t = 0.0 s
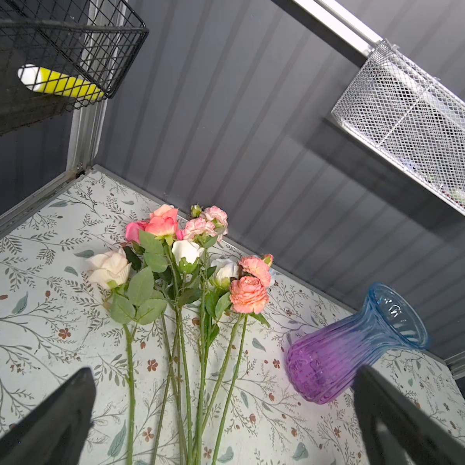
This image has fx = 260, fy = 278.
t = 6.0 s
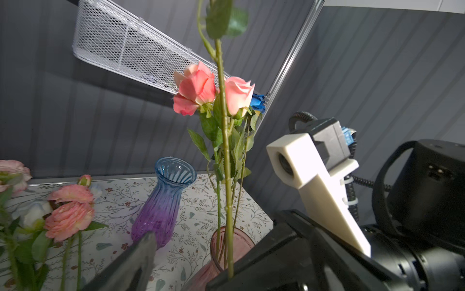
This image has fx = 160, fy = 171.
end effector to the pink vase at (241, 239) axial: 15.1 cm
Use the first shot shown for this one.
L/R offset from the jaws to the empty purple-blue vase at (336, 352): 18.2 cm to the right
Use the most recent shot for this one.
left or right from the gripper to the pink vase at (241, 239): right
